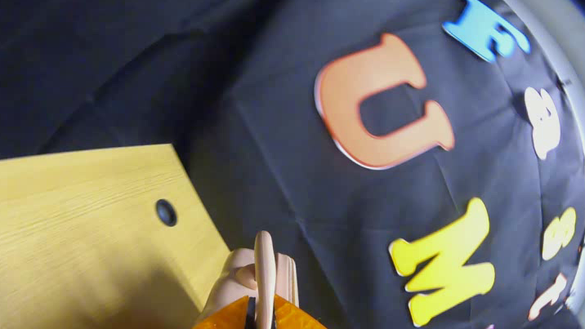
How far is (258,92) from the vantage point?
1.572 ft

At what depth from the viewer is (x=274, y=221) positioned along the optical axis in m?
0.503

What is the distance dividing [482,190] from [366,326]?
48.2 cm

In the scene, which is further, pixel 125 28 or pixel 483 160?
pixel 483 160

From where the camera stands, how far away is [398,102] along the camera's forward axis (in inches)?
19.28

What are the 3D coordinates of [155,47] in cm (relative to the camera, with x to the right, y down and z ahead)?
(-26.9, -28.1, 42.7)

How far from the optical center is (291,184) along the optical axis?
1.626ft

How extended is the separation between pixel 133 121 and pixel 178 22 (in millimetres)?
261

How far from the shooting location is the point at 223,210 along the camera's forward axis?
0.505 m

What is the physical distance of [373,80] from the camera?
0.485 metres

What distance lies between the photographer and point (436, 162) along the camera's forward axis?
1.624ft

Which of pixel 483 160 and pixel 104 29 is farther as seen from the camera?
pixel 483 160

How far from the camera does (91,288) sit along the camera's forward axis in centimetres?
17.0

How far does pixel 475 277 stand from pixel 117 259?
0.782 m

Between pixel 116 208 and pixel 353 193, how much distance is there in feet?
1.349

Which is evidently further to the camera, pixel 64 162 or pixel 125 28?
pixel 125 28

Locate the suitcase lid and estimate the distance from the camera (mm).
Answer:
(262, 274), 98 mm

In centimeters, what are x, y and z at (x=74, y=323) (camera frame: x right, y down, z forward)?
(-19.1, 15.6, 12.3)
